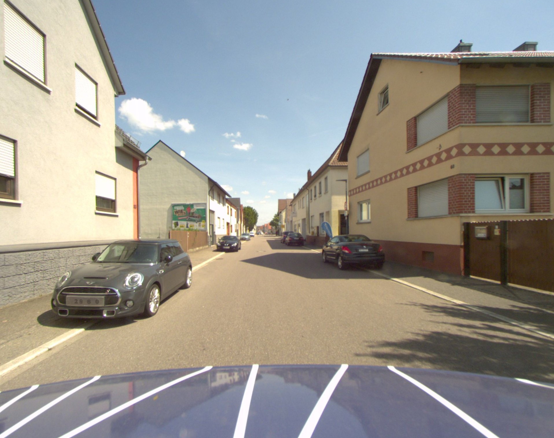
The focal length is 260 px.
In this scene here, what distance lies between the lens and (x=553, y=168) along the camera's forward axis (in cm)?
904

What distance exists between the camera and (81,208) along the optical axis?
7375mm

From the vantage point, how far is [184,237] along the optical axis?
18.2m

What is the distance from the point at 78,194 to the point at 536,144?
552 inches

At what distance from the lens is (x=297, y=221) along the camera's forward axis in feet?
145

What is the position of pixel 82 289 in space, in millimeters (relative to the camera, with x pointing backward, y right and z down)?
(-4073, -3246, 1168)

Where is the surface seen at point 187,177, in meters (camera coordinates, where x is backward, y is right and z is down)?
(-27.04, -9.45, -4.24)

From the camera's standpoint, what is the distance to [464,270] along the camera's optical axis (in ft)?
28.5

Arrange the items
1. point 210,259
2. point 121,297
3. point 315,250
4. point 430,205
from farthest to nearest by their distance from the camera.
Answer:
point 315,250
point 210,259
point 430,205
point 121,297

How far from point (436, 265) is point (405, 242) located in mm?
2066

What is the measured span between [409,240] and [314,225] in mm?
18437

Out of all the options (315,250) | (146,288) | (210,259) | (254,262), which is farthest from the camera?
(315,250)

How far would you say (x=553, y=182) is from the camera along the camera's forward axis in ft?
29.6

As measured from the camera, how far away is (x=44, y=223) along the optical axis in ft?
19.7

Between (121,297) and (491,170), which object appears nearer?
(121,297)

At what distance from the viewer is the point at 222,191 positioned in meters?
35.3

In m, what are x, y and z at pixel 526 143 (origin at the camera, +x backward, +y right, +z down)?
(-9.01, 7.69, -2.29)

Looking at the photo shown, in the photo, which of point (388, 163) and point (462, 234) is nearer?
point (462, 234)

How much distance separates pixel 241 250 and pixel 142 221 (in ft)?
39.1

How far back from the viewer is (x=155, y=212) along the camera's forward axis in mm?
26951

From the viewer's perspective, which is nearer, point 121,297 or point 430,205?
point 121,297

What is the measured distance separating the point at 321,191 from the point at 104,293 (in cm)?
2476

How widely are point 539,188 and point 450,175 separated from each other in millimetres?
2582
